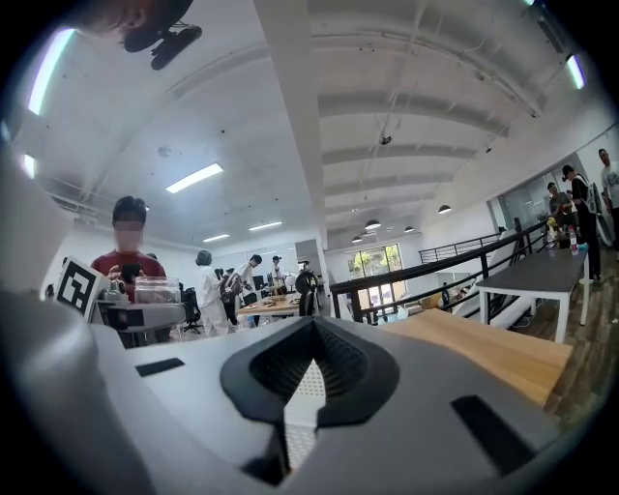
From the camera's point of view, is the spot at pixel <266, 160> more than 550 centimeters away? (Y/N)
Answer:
N
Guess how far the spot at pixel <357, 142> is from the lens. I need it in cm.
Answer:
285.6 centimeters
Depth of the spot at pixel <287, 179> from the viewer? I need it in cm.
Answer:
382.0 centimeters
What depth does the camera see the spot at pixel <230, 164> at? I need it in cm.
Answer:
281.6 centimeters
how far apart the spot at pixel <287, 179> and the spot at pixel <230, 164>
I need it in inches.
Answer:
60.4 inches
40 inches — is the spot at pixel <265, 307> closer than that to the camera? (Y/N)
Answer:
N
